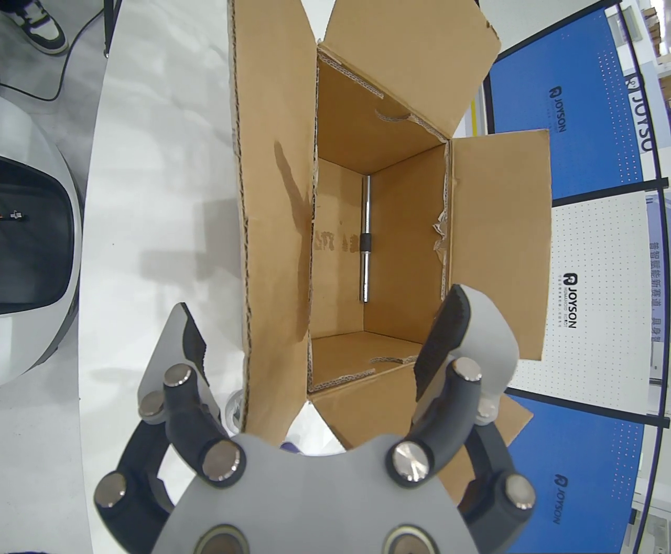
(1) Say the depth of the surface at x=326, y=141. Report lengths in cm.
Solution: 35.6cm
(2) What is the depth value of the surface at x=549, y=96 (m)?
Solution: 1.712m
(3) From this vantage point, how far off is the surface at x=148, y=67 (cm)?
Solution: 29.3cm
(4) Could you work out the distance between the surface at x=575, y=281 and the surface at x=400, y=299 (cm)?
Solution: 218.3cm
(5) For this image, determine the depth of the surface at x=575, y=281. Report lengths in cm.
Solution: 176.2cm
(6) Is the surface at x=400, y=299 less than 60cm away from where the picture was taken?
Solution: yes
